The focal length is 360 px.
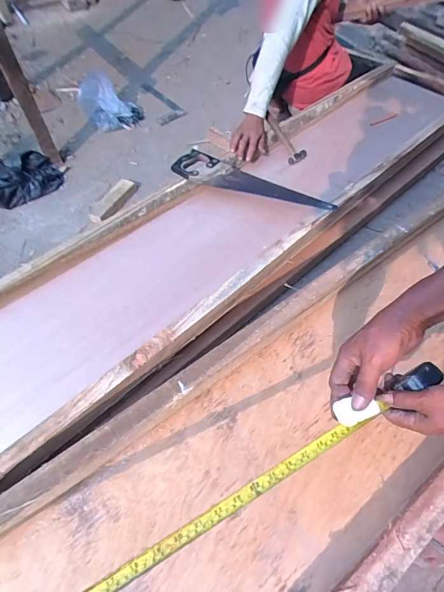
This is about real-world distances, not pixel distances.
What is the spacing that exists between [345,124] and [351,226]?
40.9cm

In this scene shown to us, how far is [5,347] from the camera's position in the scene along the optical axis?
81.8 centimetres

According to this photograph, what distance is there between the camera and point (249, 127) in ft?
3.812

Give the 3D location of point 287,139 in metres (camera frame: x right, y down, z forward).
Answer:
(0.232, -0.549, 1.283)

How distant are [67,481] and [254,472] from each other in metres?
0.282

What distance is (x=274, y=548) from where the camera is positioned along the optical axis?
521mm

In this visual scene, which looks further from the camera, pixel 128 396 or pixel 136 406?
pixel 128 396

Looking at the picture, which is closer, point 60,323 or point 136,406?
point 136,406

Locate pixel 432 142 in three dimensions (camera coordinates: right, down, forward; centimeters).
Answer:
(74.9, -54.7, 129.9)

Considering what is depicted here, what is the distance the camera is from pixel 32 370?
0.816 metres

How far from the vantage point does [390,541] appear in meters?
0.488

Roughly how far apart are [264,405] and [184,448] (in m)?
0.156

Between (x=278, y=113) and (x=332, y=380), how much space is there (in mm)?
1522

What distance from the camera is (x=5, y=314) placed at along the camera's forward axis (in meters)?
0.851

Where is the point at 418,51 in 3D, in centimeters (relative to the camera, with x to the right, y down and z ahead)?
(99.4, -123.5, 184.0)

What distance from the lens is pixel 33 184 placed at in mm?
1353

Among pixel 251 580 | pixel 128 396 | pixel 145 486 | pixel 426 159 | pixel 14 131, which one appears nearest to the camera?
pixel 251 580

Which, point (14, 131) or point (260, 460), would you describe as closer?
point (260, 460)

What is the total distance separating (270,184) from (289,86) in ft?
1.998

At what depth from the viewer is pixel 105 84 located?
157.3 cm

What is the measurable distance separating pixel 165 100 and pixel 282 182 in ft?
3.072

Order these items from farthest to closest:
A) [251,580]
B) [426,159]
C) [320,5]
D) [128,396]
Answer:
[426,159], [320,5], [128,396], [251,580]

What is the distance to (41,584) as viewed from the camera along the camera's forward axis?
0.492 m
